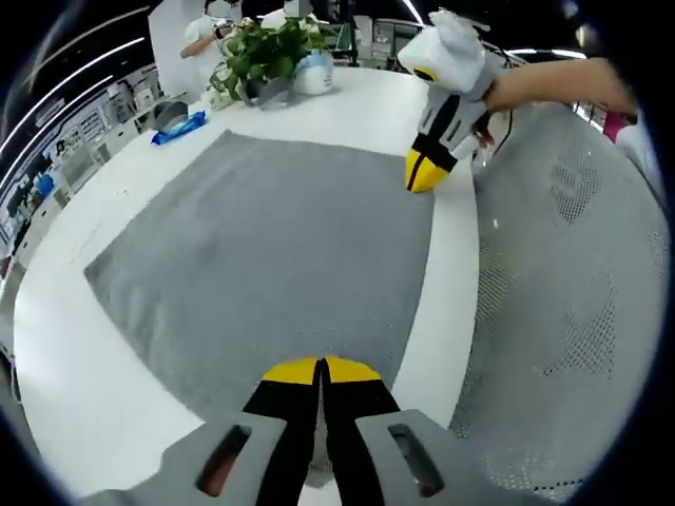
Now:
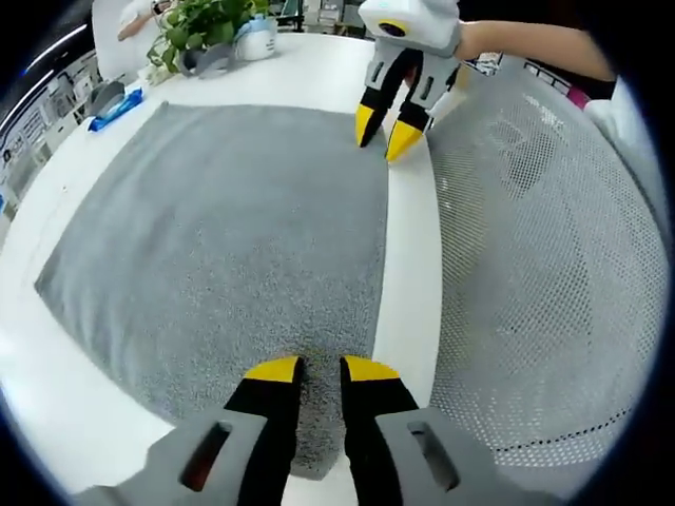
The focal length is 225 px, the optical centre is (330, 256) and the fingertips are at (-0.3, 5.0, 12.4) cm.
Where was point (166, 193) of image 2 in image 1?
[222, 213]
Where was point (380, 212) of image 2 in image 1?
[421, 251]
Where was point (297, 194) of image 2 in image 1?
[345, 229]
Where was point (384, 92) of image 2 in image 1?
[431, 136]
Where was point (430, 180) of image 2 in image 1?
[473, 221]
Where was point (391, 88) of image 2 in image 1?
[438, 133]
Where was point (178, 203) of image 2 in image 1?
[233, 223]
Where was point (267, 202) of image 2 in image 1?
[316, 233]
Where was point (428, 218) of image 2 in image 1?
[467, 257]
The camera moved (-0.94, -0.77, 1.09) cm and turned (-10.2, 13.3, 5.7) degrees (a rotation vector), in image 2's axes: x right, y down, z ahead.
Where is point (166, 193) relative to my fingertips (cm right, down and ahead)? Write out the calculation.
Match in image 1: (222, 213)
Lens distortion: too large to triangulate
Estimated depth ≈ 16.6 cm
Right of the camera ≈ -15.8 cm
Down from the camera ≈ -6.1 cm
From the fingertips = (right, down, depth) − fingertips = (-15.8, -6.1, 16.6) − (-0.3, 5.0, 12.4) = (-15.5, -11.1, 4.2) cm
Would closing now pinch that exact spot? no
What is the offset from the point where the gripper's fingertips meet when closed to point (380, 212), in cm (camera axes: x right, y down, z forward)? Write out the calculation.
Match in image 1: (421, 251)
Lens distortion: too large to triangulate
Estimated depth ≈ 18.2 cm
Right of the camera ≈ 4.1 cm
Down from the camera ≈ -3.7 cm
From the fingertips = (right, down, depth) − fingertips = (4.1, -3.7, 18.2) − (-0.3, 5.0, 12.4) = (4.4, -8.7, 5.8) cm
Would closing now pinch that exact spot? no
